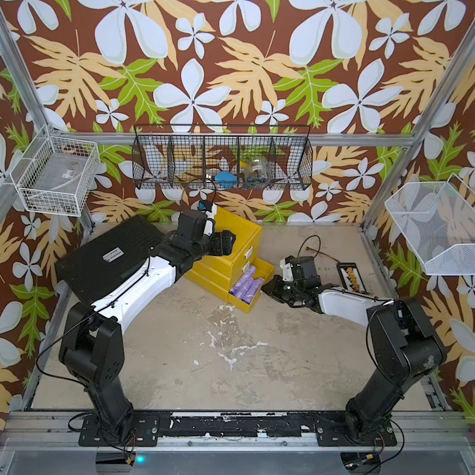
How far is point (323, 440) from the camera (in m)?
0.743
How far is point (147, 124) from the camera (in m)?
0.931
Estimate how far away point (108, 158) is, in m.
1.026
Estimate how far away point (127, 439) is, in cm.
73.0
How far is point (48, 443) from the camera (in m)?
0.748
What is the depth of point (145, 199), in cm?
117.6
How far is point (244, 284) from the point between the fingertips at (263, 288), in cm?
6.5
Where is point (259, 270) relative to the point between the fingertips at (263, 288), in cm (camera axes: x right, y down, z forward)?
-0.1, -5.9, 6.2
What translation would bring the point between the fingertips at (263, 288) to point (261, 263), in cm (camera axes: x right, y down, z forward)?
0.5, -8.1, 6.0
